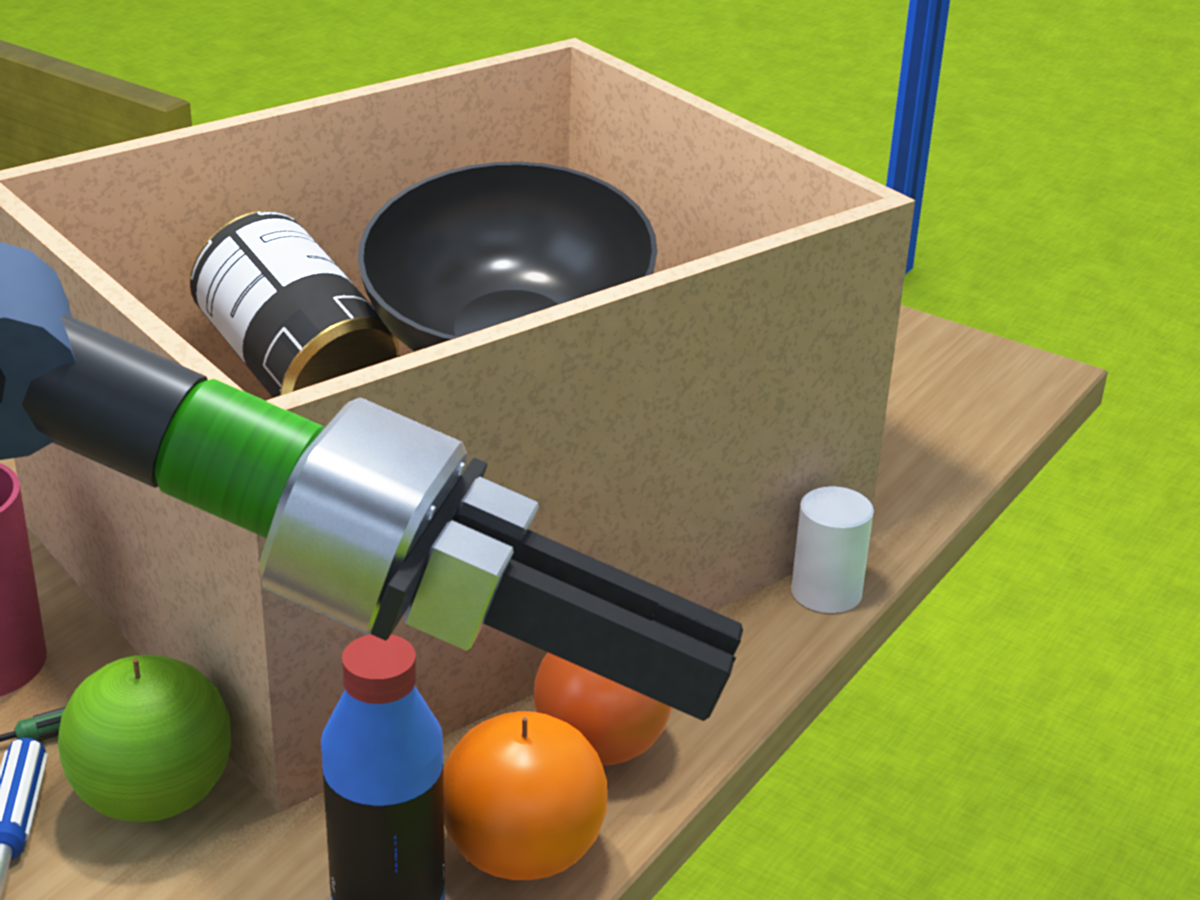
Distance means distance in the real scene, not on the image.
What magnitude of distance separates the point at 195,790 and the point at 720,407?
0.33 meters

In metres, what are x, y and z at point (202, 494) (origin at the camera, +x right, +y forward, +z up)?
(-0.131, 0.601, -0.015)

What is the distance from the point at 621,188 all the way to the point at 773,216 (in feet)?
0.47

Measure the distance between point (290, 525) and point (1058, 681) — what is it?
5.690ft

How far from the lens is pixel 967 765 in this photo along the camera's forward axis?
2039mm

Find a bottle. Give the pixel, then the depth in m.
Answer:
[383, 779], 0.754 m

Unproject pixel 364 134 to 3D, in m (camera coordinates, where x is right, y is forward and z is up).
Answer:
(-0.141, 1.090, 0.188)

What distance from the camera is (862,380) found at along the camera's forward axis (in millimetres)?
1018

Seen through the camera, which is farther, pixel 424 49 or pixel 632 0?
pixel 632 0

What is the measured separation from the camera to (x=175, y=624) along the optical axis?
3.001ft

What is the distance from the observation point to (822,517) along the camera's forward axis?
39.42 inches

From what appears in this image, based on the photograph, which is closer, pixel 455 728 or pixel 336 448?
pixel 336 448

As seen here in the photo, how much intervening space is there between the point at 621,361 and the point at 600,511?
8.5 cm

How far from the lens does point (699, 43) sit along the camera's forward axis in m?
4.01

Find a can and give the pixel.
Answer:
(286,304)

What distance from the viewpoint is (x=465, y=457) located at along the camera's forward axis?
24.73 inches

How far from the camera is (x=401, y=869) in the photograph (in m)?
0.78

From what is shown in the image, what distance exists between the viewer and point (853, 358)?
100.4 centimetres

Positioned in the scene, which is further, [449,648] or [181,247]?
[181,247]
